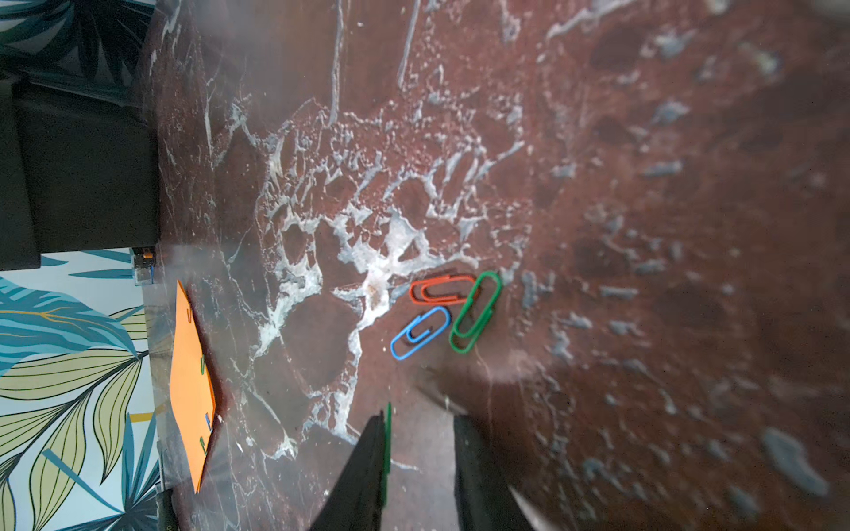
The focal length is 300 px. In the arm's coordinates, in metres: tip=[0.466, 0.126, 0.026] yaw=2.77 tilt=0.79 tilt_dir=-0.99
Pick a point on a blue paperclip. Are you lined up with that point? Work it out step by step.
Blue paperclip: pixel (429, 334)
Spot straight below the gripper: (440, 415)
Offset right in the picture ≈ -0.005 m
Offset up in the picture ≈ 0.026 m
Picture right, in the arm's axes = (cos(yaw), sin(yaw)) = (cos(2.77), sin(2.77)) = (-0.932, 0.363)
Picture up, in the arm's axes = (-sin(yaw), cos(yaw)) = (-0.363, -0.932)
Move = offset right × picture right + offset up × picture up = -0.005 × (-0.932, 0.363) + 0.026 × (-0.363, -0.932) = (-0.005, -0.026) m
Target = tip + move = (0.466, 0.126) + (-0.005, -0.026) = (0.461, 0.100) m
Length of the move = √((-0.005)² + (-0.026)²) = 0.026 m
Lined up (within 0.02 m)? 0.026 ≥ 0.02, so no
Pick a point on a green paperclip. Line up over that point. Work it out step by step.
Green paperclip: pixel (473, 332)
Spot straight below the gripper: (440, 415)
Offset right in the picture ≈ 0.014 m
Offset up in the picture ≈ 0.030 m
Picture right, in the arm's axes = (cos(yaw), sin(yaw)) = (cos(2.77), sin(2.77)) = (-0.932, 0.363)
Picture up, in the arm's axes = (-sin(yaw), cos(yaw)) = (-0.363, -0.932)
Move = offset right × picture right + offset up × picture up = 0.014 × (-0.932, 0.363) + 0.030 × (-0.363, -0.932) = (-0.024, -0.023) m
Target = tip + move = (0.466, 0.126) + (-0.024, -0.023) = (0.442, 0.103) m
Length of the move = √((-0.024)² + (-0.023)²) = 0.033 m
Already lined up (within 0.02 m)? 0.033 ≥ 0.02, so no
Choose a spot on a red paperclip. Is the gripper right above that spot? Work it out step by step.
Red paperclip: pixel (444, 299)
Spot straight below the gripper: (440, 415)
Offset right in the picture ≈ 0.003 m
Offset up in the picture ≈ 0.039 m
Picture right, in the arm's axes = (cos(yaw), sin(yaw)) = (cos(2.77), sin(2.77)) = (-0.932, 0.363)
Picture up, in the arm's axes = (-sin(yaw), cos(yaw)) = (-0.363, -0.932)
Move = offset right × picture right + offset up × picture up = 0.003 × (-0.932, 0.363) + 0.039 × (-0.363, -0.932) = (-0.017, -0.035) m
Target = tip + move = (0.466, 0.126) + (-0.017, -0.035) = (0.449, 0.091) m
Length of the move = √((-0.017)² + (-0.035)²) = 0.039 m
Lined up (within 0.02 m)? 0.039 ≥ 0.02, so no
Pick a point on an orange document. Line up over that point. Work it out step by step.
Orange document: pixel (193, 399)
Spot straight below the gripper: (440, 415)
Offset right in the picture ≈ -0.347 m
Offset up in the picture ≈ -0.106 m (measured in the arm's xy plane; from this camera angle, the point appears above the landing spot)
Picture right, in the arm's axes = (cos(yaw), sin(yaw)) = (cos(2.77), sin(2.77)) = (-0.932, 0.363)
Picture up, in the arm's axes = (-sin(yaw), cos(yaw)) = (-0.363, -0.932)
Move = offset right × picture right + offset up × picture up = -0.347 × (-0.932, 0.363) + (-0.106) × (-0.363, -0.932) = (0.362, -0.027) m
Target = tip + move = (0.466, 0.126) + (0.362, -0.027) = (0.828, 0.099) m
Length of the move = √(0.362² + (-0.027)²) = 0.363 m
Already lined up (within 0.02 m)? 0.363 ≥ 0.02, so no
